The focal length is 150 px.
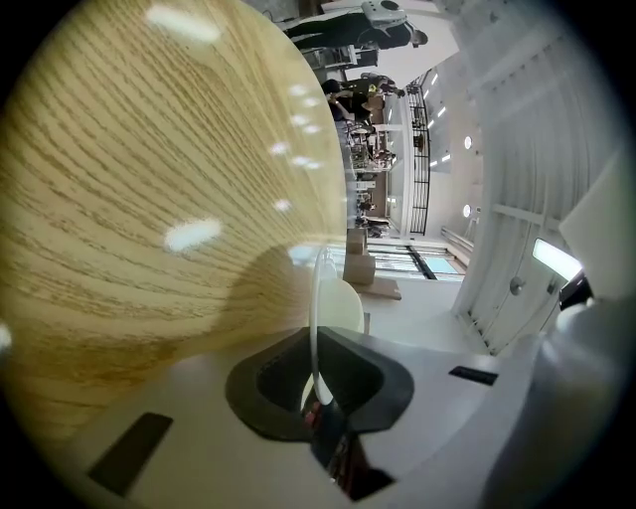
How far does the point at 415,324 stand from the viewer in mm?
2009

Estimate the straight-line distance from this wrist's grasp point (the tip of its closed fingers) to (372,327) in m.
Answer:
2.43

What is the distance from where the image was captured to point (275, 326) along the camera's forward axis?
13.1cm

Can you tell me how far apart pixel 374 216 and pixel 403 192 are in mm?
1660

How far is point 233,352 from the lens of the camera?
3.83 inches

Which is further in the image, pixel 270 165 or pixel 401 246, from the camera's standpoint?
pixel 401 246

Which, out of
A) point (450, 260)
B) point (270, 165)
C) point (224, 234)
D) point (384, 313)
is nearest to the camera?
point (224, 234)

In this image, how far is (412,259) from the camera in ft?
14.51

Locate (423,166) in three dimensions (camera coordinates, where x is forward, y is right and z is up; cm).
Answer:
(474.2, 439.4, 356.9)

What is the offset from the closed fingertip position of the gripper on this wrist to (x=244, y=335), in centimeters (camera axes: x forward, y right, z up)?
(-1.6, -5.7, -0.4)

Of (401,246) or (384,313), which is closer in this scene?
(384,313)

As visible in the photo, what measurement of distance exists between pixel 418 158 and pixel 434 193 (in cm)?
155.0

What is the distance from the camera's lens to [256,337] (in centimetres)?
11.0

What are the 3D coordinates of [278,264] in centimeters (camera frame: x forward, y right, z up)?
(12.9, -3.1, -0.9)

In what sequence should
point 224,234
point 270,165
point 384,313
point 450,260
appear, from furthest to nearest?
point 450,260 > point 384,313 > point 270,165 > point 224,234

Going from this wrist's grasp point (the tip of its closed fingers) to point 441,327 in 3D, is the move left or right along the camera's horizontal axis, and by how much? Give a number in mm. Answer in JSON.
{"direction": "right", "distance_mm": 2030}

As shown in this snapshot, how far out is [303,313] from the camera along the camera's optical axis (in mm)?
193

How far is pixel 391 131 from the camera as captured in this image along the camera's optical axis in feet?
15.45

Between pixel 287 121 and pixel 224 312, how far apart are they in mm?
164

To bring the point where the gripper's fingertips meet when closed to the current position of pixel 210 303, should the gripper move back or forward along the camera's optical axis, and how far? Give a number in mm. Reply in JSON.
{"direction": "back", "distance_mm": 42}

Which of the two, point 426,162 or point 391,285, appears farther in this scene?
point 426,162

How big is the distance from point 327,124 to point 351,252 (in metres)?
2.82

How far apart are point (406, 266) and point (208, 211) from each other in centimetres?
491.0

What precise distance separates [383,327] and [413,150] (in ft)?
21.46

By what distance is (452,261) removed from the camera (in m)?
4.13

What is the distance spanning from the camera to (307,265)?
0.19 m

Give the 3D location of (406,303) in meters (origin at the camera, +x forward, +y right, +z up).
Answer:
(2.430, 1.690, -0.893)
